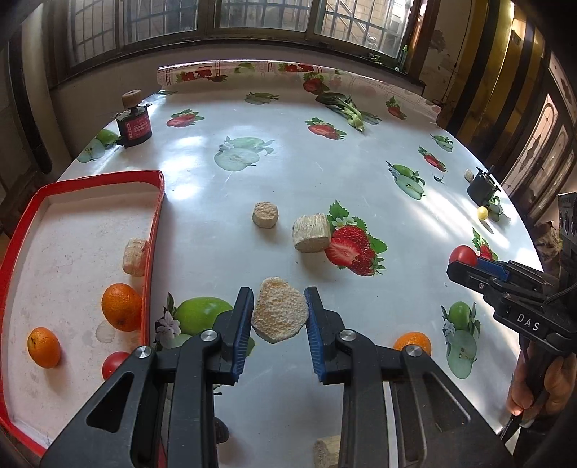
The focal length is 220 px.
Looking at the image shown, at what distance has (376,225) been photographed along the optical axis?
0.24m

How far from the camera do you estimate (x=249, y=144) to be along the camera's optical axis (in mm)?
314

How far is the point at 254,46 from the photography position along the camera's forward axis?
919mm

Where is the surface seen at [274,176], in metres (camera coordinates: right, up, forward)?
(-0.004, 0.075, 0.272)

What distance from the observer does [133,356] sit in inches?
2.42

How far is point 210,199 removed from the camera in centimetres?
23.6

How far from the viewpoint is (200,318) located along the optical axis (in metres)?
0.16

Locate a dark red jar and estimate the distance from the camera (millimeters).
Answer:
(134, 124), 272 millimeters

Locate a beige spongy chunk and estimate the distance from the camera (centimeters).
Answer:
(278, 315), 10.0 centimeters

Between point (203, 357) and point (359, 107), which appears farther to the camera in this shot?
point (359, 107)

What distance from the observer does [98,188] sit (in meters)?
0.20

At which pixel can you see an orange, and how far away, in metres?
[413, 339], 0.139 metres

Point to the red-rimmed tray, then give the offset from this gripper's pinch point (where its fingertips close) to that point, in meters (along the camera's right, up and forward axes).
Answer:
(153, 230), offset (-0.106, 0.039, 0.040)

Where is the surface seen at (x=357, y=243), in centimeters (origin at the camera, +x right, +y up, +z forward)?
(8.4, -0.8, 22.3)

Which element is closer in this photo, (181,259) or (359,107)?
(181,259)

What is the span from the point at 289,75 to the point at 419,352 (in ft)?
1.95

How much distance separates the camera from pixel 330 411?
0.408 feet

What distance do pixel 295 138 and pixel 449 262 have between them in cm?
29.0

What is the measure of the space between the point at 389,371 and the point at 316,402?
3.99 inches

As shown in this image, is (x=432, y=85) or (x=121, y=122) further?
(x=432, y=85)

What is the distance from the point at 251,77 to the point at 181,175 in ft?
1.22

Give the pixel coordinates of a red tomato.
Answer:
[114,364]
